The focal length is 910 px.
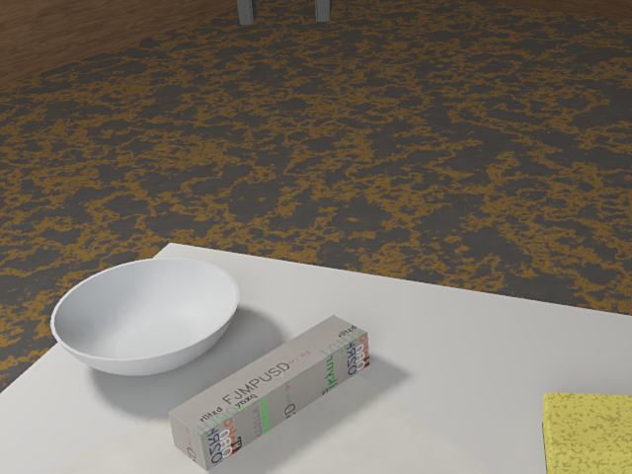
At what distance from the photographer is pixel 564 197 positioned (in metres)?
2.610

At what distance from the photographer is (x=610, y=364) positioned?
0.819 metres

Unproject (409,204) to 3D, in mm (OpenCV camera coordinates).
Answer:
(270, -93, 2645)

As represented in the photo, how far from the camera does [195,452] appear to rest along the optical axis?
2.425 feet

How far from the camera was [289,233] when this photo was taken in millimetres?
2547

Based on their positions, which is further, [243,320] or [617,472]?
[243,320]

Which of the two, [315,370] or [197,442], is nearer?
[197,442]

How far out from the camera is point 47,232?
2664mm

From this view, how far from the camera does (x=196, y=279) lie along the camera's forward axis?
37.04 inches

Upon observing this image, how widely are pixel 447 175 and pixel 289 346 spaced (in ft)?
6.727

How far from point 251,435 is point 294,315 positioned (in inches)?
7.52

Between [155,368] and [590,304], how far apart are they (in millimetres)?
1529

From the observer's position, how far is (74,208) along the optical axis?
2791mm

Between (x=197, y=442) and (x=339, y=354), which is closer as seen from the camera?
(x=197, y=442)

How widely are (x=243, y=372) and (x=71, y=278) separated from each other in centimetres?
173.0

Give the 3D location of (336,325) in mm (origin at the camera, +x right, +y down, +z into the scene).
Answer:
(19, 81, 839)

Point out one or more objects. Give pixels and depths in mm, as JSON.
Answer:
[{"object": "box", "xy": [268, 391], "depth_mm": 761}, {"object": "bowl", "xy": [146, 315], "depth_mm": 937}]

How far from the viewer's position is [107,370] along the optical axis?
82.0 centimetres
